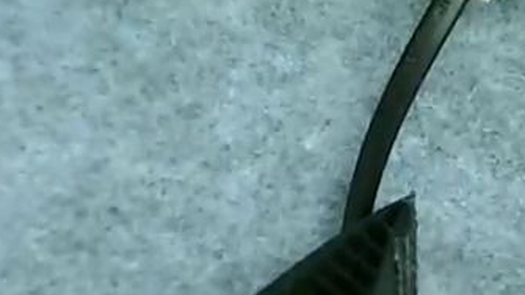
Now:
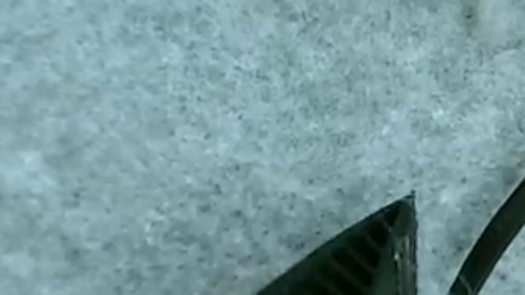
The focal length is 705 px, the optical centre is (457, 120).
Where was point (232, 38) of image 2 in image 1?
[50, 41]
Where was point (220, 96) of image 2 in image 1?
[58, 101]
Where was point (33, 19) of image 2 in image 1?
out of view
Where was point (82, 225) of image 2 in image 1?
out of view
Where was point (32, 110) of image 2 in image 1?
out of view
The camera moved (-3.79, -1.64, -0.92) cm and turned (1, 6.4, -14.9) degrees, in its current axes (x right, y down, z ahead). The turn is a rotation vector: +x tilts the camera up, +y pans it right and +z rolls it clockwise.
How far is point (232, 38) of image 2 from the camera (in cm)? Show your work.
Same point in image 1: (50, 41)
Lens distortion: small
With the camera's turn undone = (50, 41) rotated by (-1, -6.4, 14.9) degrees = (-24, -72)
Disparity in x = -24 − 232 = -256 px
Pixels from centre = -24 − 457 = -481 px
Depth = (focal length × move right − pixels from centre × move ahead) ÷ disparity = (705 × (-3.79) − (-481) × (-0.92)) ÷ (-256) = (-2671.95 − 442.52) ÷ (-256) = -3114.47 ÷ (-256) = 12.2 cm
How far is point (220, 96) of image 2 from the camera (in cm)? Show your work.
Same point in image 1: (58, 101)
Lens distortion: small
With the camera's turn undone = (58, 101) rotated by (-1, -6.4, 14.9) degrees = (-33, -8)
Disparity in x = -33 − 220 = -253 px
Pixels from centre = -33 − 457 = -490 px
Depth = (focal length × move right − pixels from centre × move ahead) ÷ disparity = (705 × (-3.79) − (-490) × (-0.92)) ÷ (-253) = (-2671.95 − 450.8) ÷ (-253) = -3122.75 ÷ (-253) = 12.3 cm
